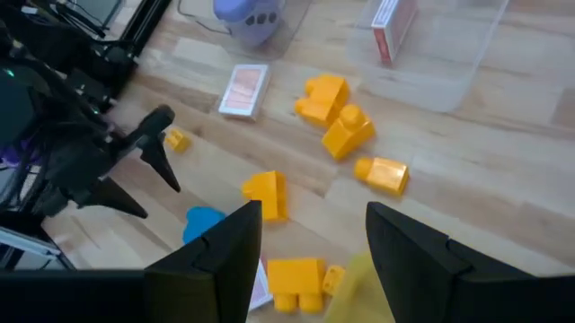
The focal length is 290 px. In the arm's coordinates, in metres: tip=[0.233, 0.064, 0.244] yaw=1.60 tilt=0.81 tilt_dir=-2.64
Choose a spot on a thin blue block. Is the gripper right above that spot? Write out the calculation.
Thin blue block: pixel (204, 216)
Going straight down, the gripper lands at: (397, 248)
Error right in the picture: about -0.251 m
Error up in the picture: about 0.046 m
Picture right, in the arm's axes = (cos(yaw), sin(yaw)) = (cos(1.60), sin(1.60)) = (-0.029, 1.000)
Picture up, in the arm's axes = (-sin(yaw), cos(yaw)) = (-1.000, -0.029)
Move = error right * picture right + error up * picture up = -0.251 * (-0.029, 1.000) + 0.046 * (-1.000, -0.029) = (-0.039, -0.252) m
New position = tip + move = (0.233, 0.064) + (-0.039, -0.252) = (0.194, -0.188) m
Length of the move = sqrt((-0.039)^2 + (-0.252)^2) = 0.255 m
Lined up (within 0.02 m)? 0.255 >= 0.02, so no
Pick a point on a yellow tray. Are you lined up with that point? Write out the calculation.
Yellow tray: pixel (358, 305)
Going straight down, the gripper lands at: (397, 248)
Error right in the picture: about -0.050 m
Error up in the picture: about -0.062 m
Picture right, in the arm's axes = (cos(yaw), sin(yaw)) = (cos(1.60), sin(1.60)) = (-0.029, 1.000)
Picture up, in the arm's axes = (-sin(yaw), cos(yaw)) = (-1.000, -0.029)
Move = error right * picture right + error up * picture up = -0.050 * (-0.029, 1.000) + (-0.062) * (-1.000, -0.029) = (0.063, -0.048) m
New position = tip + move = (0.233, 0.064) + (0.063, -0.048) = (0.296, 0.016) m
Length of the move = sqrt(0.063^2 + (-0.048)^2) = 0.079 m
Lined up (within 0.02 m)? 0.079 >= 0.02, so no
